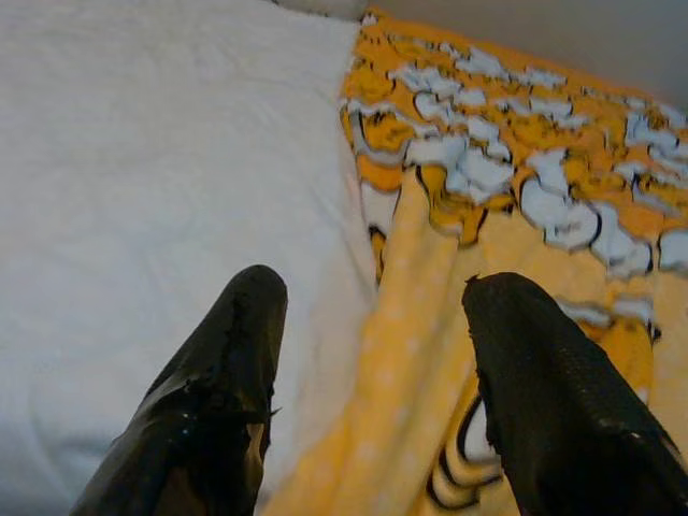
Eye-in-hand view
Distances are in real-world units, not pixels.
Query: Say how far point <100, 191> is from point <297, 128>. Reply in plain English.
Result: They're about 0.259 m apart.
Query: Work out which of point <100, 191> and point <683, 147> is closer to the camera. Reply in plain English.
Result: Going with point <100, 191>.
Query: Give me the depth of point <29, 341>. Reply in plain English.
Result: Approximately 0.269 m.
